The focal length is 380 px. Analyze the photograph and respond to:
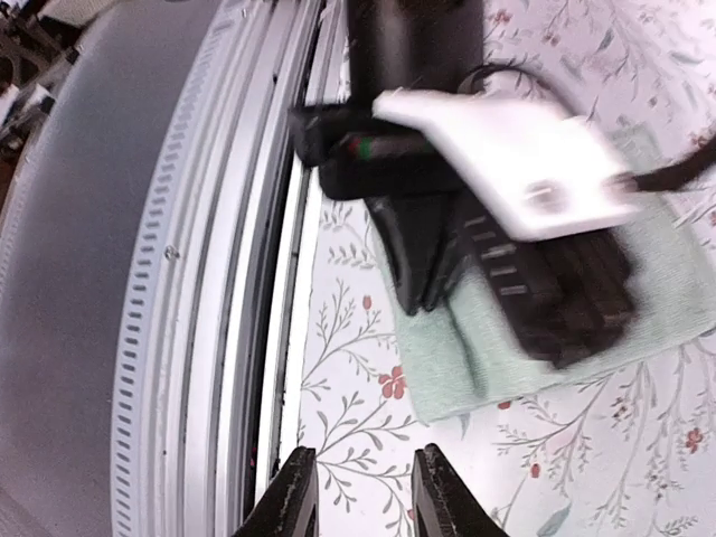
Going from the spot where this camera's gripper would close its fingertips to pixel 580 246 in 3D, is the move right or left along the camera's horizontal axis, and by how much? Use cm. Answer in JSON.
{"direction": "right", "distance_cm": 4.3}

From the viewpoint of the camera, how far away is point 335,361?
0.716ft

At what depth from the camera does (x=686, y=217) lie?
17.4cm

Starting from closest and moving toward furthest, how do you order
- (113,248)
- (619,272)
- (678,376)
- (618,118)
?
(619,272) → (678,376) → (618,118) → (113,248)

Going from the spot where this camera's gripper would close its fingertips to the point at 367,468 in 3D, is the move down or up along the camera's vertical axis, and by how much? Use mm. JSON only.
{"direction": "down", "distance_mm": 62}

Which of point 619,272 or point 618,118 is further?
point 618,118

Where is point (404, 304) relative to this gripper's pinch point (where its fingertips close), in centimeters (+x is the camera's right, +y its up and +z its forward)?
(2.0, 3.3, 9.0)

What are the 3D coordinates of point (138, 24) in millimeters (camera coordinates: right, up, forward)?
(-348, 379, 446)

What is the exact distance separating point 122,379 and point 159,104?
277 millimetres

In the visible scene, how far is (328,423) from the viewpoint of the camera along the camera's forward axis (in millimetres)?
209

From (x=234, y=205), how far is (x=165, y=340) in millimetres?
115

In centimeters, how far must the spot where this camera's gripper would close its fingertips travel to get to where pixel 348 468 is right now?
12.4

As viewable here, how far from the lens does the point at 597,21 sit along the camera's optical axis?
0.23m

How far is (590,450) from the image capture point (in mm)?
163

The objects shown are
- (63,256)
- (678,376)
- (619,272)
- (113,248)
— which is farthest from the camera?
(63,256)

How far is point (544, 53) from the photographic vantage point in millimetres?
231

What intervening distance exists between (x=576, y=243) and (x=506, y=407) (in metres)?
0.14

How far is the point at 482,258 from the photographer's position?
0.267 ft

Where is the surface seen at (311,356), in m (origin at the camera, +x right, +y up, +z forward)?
(-0.029, -0.054, 0.223)

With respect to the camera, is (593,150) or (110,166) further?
(110,166)

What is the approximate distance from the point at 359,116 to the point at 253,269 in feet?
0.55

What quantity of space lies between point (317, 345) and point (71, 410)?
10.70 inches

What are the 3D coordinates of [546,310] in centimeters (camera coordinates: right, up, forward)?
(3.5, -0.8, 6.5)

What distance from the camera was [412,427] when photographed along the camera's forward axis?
0.20m

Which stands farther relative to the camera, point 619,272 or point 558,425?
point 558,425

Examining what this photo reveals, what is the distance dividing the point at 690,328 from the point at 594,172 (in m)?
0.17

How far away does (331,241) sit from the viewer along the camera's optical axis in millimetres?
239
